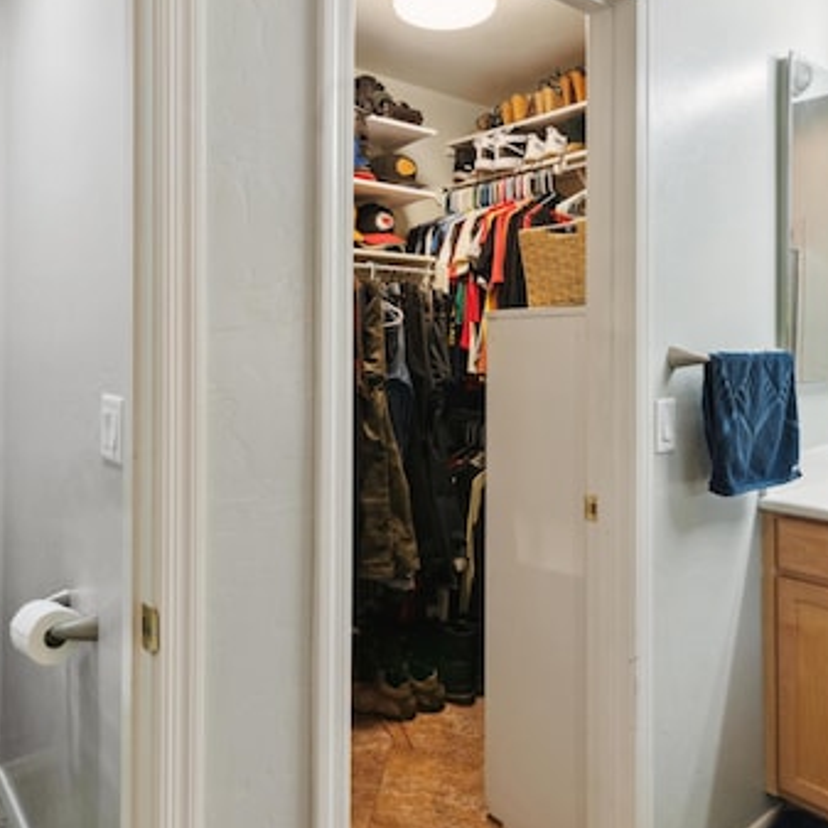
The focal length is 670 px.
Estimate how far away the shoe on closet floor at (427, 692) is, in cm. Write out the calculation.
Edge pixels: (420, 664), (433, 713)
True size ≈ 18.4 cm
Apparent size = sqrt((433 - 420)^2 + (713 - 664)^2) = 51 px
Depth = focal length * true size / apparent size = 670 * 18.4 / 51 = 241.7 cm
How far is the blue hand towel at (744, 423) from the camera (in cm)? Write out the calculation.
Edge pixels: (745, 351), (755, 492)
True size ≈ 32.9 cm
Apparent size = sqrt((755 - 745)^2 + (492 - 351)^2) = 141 px
Depth = focal length * true size / apparent size = 670 * 32.9 / 141 = 156.3 cm
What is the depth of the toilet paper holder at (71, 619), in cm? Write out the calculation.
Edge pixels: (37, 620), (98, 620)
True size ≈ 10.5 cm
Apparent size = 98 - 37 = 61 px
Depth = focal length * true size / apparent size = 670 * 10.5 / 61 = 115.3 cm
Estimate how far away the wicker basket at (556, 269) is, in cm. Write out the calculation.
Edge pixels: (553, 225), (553, 308)
True size ≈ 22.2 cm
Apparent size = 308 - 225 = 83 px
Depth = focal length * true size / apparent size = 670 * 22.2 / 83 = 179.2 cm
